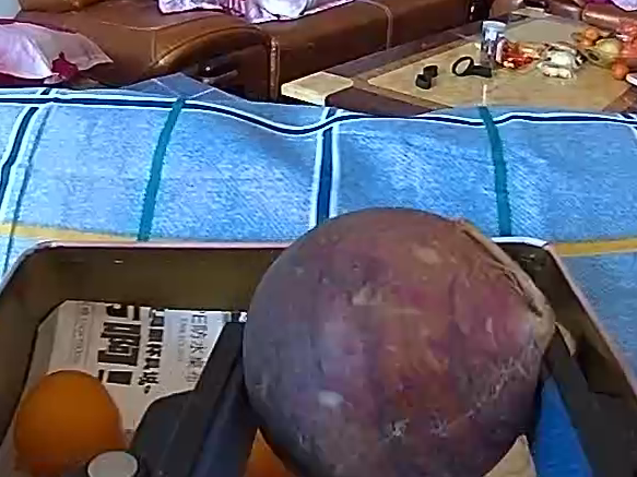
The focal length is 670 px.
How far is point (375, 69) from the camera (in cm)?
167.6
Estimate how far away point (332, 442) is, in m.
0.09
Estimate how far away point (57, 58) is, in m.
1.35
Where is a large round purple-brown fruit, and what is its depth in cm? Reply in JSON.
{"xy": [392, 332], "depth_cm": 9.3}
